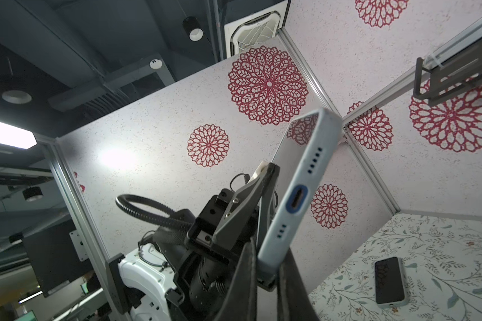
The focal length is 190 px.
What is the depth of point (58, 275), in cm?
66.7
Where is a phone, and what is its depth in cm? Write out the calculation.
Position in the image: (391, 296)
Opposite edges: (375, 284), (404, 280)
Span in the image = √((404 − 375)² + (284 − 280)²) = 29 px
Actual span ≈ 7.3 cm
Distance = focal length × actual span ÷ span in the image = 190 × 7.3 ÷ 29 = 47.8 cm
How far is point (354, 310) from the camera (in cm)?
50.0
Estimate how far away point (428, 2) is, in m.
0.436
